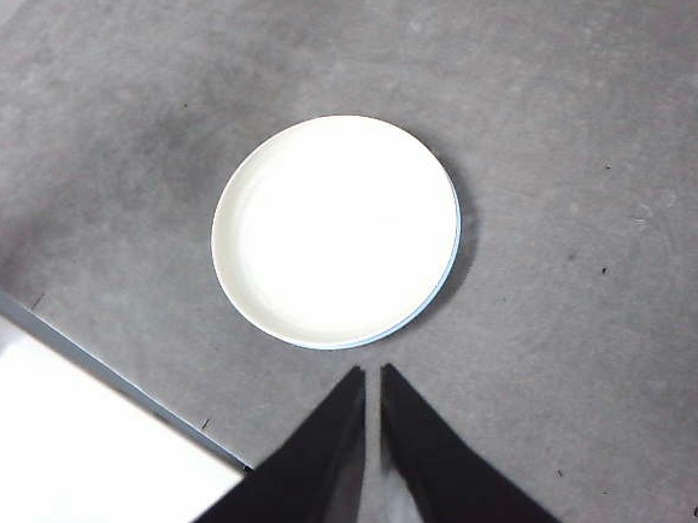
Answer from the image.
Input: How far is the white plate at (x=334, y=230) away from the blue plate at (x=449, y=257) (mm)? Just the number.
Output: 106
Input: How far is pixel (x=228, y=99) away from pixel (x=51, y=512) (mm)? Just the number.
Output: 406
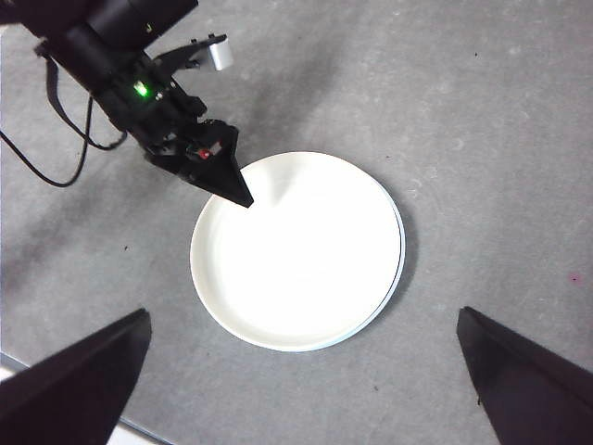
Input: How far is the desk at (x=483, y=139) away from the white plate at (x=297, y=254) (mm)? Just the number.
Output: 229
Input: How far is pixel (x=292, y=422) away from pixel (x=521, y=366) (mm)? Just the number.
Output: 313
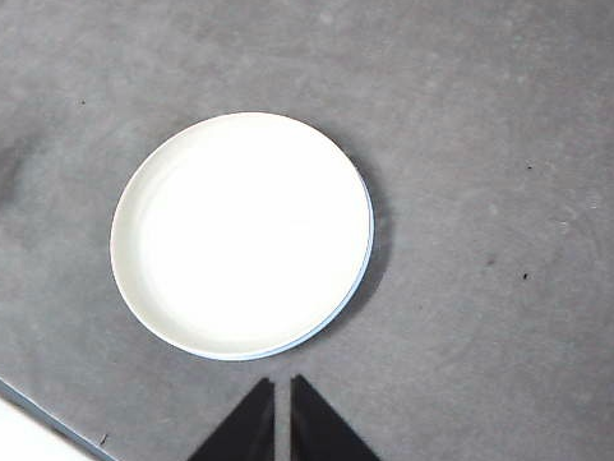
Input: How far is pixel (x=236, y=208) away from the white plate at (x=241, y=231) (mm)? Just the number.
Output: 22
Input: How far is pixel (x=37, y=284) away from pixel (x=292, y=368) (mm)? Just the number.
Output: 244
